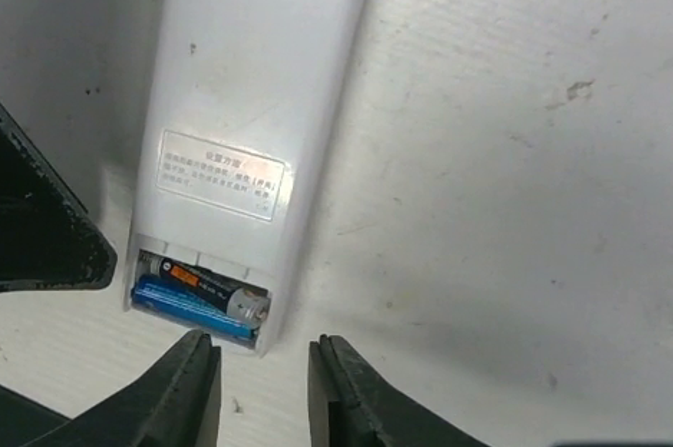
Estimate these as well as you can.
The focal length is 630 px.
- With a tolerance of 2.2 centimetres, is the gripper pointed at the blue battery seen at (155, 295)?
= no
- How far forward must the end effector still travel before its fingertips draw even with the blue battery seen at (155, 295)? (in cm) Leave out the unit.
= 4.3
